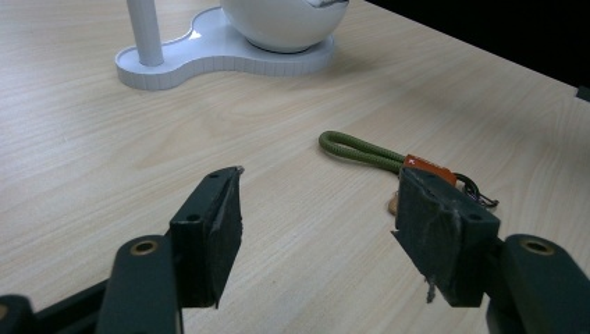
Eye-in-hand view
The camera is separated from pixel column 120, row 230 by 160mm.
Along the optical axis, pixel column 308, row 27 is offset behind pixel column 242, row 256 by 117mm.
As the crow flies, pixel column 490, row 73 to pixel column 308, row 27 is 278mm.
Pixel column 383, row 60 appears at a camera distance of 377mm.
